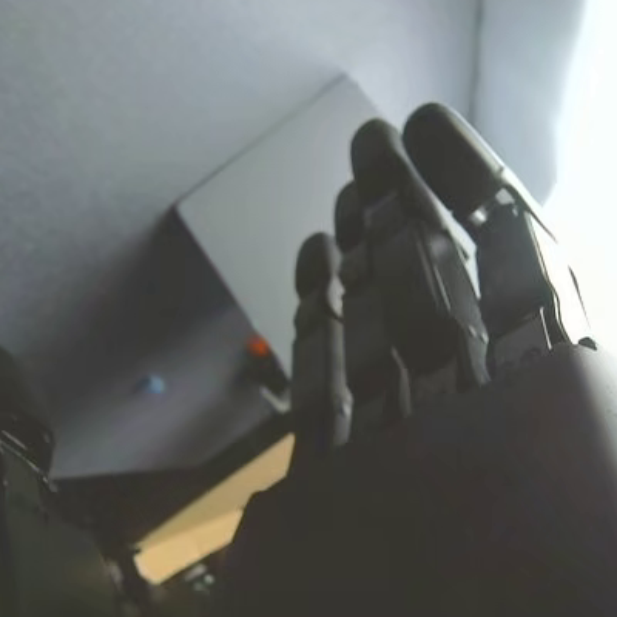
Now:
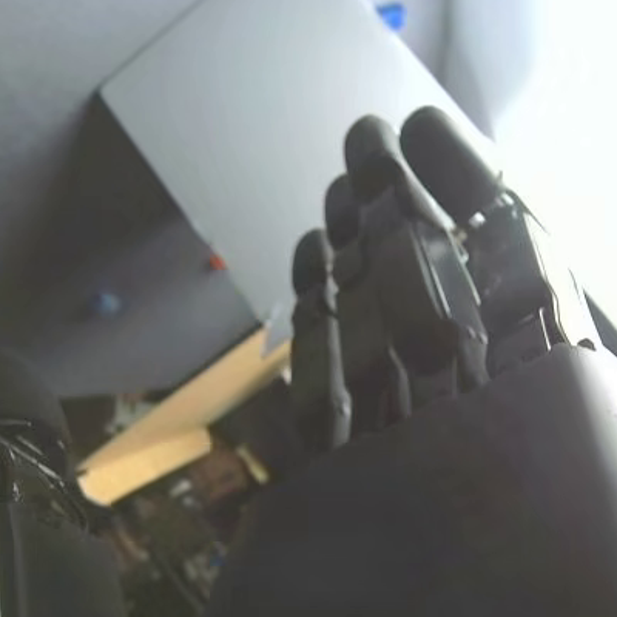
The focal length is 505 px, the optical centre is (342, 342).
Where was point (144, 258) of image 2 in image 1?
[193, 343]
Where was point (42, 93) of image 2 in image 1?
[130, 209]
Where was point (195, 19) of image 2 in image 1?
[260, 149]
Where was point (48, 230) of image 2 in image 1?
[116, 320]
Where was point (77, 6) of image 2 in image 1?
[168, 143]
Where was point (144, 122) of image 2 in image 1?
[214, 233]
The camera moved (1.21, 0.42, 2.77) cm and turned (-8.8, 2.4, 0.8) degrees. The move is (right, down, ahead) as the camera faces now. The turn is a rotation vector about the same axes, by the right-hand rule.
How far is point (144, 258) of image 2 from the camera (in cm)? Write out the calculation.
In image 1: (193, 343)
Lens distortion: small
Without the rotation = (193, 343) rotated by (8.8, -2.4, -0.8) degrees = (167, 267)
Shift in x = 167 - 144 = 23 px
Pixels from centre = 167 - 342 = -175 px
Depth = (focal length × move right - pixels from centre × move ahead) / shift = (505 × 1.21 - (-175) × 2.77) / 23 = (611.05 - (-484.75)) / 23 = 1095.8 / 23 = 47.6 cm
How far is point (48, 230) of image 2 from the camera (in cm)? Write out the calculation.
In image 1: (116, 320)
Lens distortion: small
Without the rotation = (116, 320) rotated by (8.8, -2.4, -0.8) degrees = (85, 243)
Shift in x = 85 - 48 = 37 px
Pixels from centre = 85 - 342 = -257 px
Depth = (focal length × move right - pixels from centre × move ahead) / shift = (505 × 1.21 - (-257) × 2.77) / 37 = (611.05 - (-711.89)) / 37 = 1322.94 / 37 = 35.8 cm
